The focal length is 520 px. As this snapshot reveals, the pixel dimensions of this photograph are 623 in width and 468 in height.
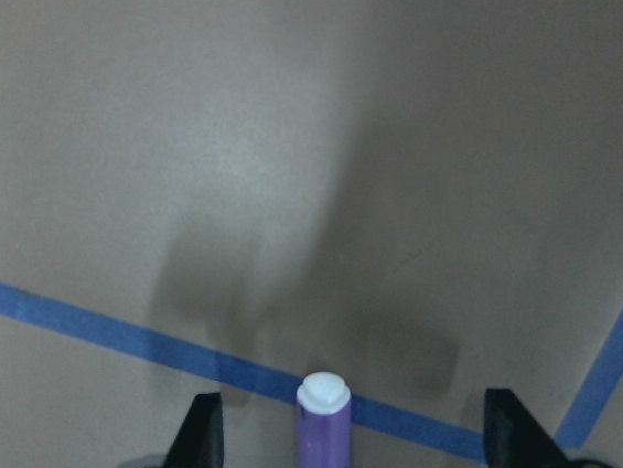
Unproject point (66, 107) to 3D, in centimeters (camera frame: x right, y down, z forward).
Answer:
(-7.1, -3.7, 14.9)

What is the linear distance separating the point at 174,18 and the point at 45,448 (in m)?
0.16

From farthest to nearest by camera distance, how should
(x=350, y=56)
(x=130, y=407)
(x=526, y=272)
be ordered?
(x=130, y=407), (x=526, y=272), (x=350, y=56)

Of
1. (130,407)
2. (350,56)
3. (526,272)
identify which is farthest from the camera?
(130,407)

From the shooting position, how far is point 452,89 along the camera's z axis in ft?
0.47

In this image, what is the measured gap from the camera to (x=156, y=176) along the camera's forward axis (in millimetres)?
156

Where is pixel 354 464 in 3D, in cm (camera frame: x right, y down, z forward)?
(1.6, 8.3, 18.8)

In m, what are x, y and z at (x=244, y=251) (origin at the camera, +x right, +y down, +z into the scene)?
(-0.021, 0.005, 0.163)

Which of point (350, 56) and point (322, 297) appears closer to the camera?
point (350, 56)

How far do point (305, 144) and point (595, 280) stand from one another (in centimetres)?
10.2

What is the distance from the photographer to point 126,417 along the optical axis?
18.4 centimetres

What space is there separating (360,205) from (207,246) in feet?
0.16

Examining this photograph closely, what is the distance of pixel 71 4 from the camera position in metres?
0.14

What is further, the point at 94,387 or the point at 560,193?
the point at 94,387

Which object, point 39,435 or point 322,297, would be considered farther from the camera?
point 39,435

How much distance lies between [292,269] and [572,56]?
102mm

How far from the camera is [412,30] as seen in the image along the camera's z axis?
0.14 m

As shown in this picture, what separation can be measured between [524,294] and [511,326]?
0.039 feet

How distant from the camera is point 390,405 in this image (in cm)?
17.9

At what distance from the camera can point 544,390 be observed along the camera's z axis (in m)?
0.18

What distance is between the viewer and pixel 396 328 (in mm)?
169

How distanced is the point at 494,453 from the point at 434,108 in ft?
0.31

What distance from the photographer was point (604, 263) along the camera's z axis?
0.528 feet
